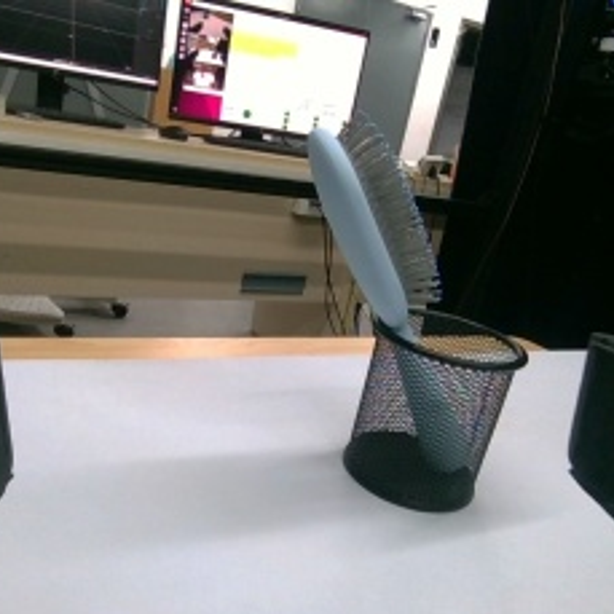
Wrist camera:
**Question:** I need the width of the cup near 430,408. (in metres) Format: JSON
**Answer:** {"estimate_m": 0.076}

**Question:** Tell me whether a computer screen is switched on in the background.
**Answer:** Yes, it is on.

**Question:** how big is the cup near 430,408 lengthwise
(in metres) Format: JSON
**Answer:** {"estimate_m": 0.128}

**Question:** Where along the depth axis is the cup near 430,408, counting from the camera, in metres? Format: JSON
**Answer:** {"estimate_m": 0.321}

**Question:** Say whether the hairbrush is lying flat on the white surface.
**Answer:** No, it's standing in a holder.

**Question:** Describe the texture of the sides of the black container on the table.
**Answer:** The sides are a see-through mesh with many tiny holes.

